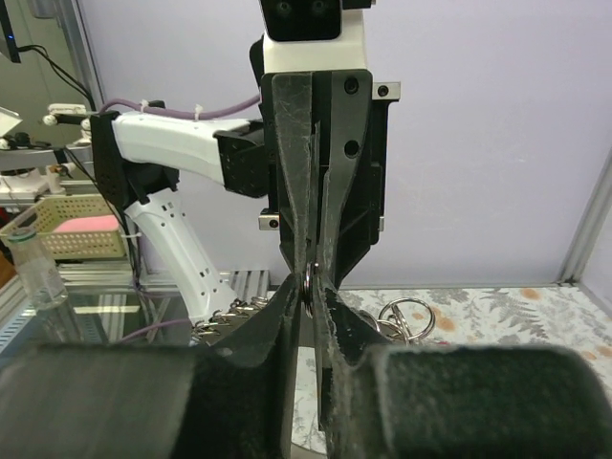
Q: How far from the camera would you say the spot at [120, 246] is? [m]
A: 0.91 m
Q: Estimate how far from the lens the spot at [488, 361] is. [m]
A: 0.03 m
Q: Guess how far the spot at [240, 25] is from the lens. [m]
A: 0.63 m
Q: In this photo, does the spot at [478, 189] lie less than 1 m from the point the shot was taken from?
A: yep
Q: Could you estimate how much farther the spot at [175, 82] is from the camera than the spot at [208, 277]? [m]
A: 0.15 m
Q: Please tell me the depth of the spot at [206, 103] as seen from the camera. [m]
A: 0.70 m
